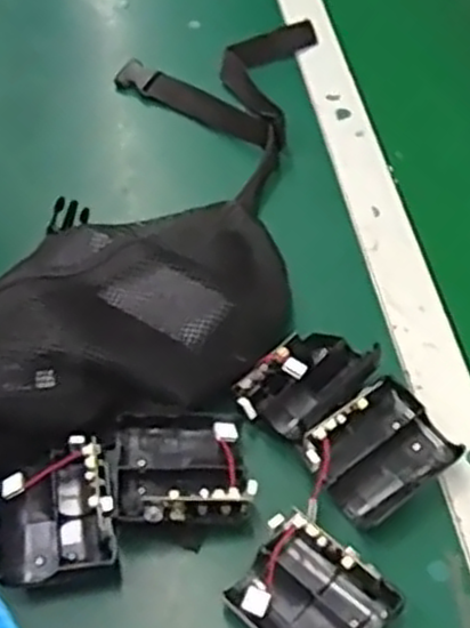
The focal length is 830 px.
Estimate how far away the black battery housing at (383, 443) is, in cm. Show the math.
Edge pixels: (327, 491), (425, 411)
Real span ≈ 7.7 cm
Apparent span = √((425 - 327)² + (491 - 411)²) = 127 px
Depth = focal length · real span / apparent span = 830 · 7.7 / 127 = 50.3 cm
